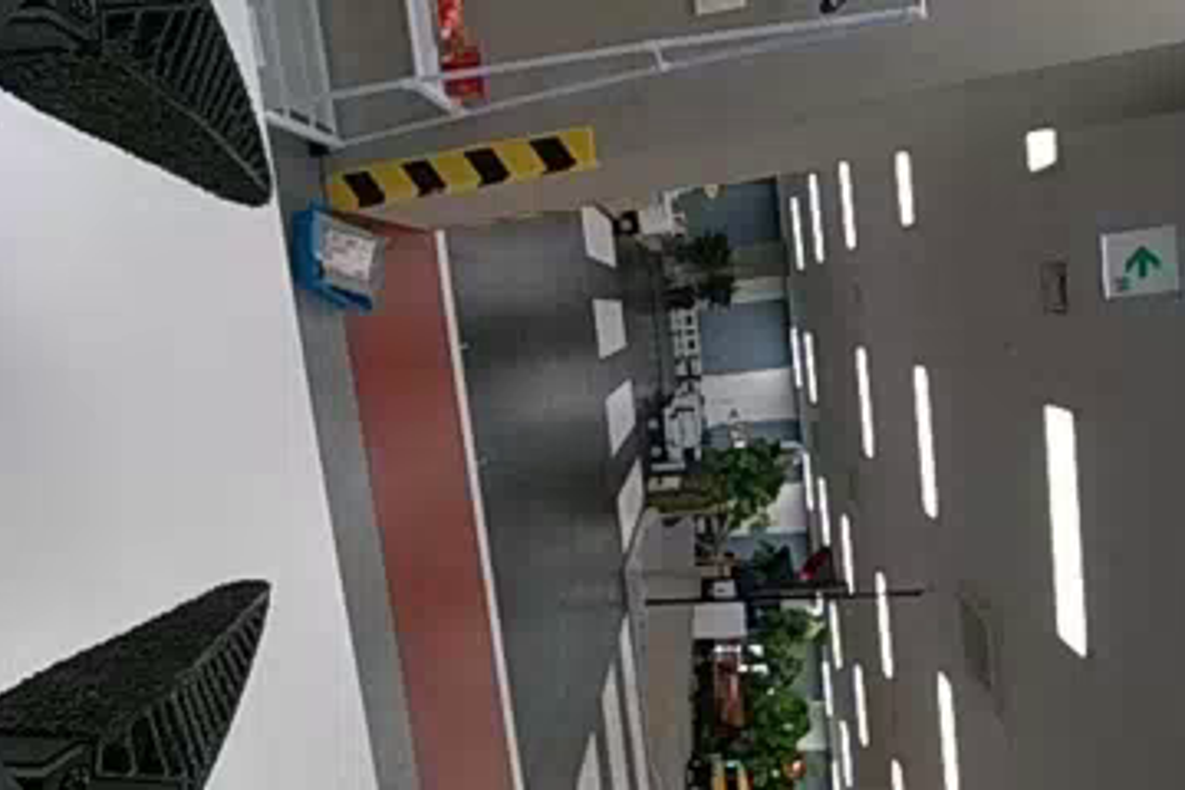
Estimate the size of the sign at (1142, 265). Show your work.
Physical size: about 22.8 cm
Opposite edges: (1139, 227), (1145, 293)
Apparent size = sqrt((1145 - 1139)^2 + (293 - 227)^2) = 66 px
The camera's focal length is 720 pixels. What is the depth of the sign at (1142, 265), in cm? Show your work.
Depth = focal length * physical size / apparent size = 720 * 22.8 / 66 = 248.7 cm
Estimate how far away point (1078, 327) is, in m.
3.306
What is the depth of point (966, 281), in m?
4.708
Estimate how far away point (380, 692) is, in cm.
221.5
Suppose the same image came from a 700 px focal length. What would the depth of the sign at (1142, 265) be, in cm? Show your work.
Depth = focal length * physical size / apparent size = 700 * 22.8 / 66 = 241.8 cm
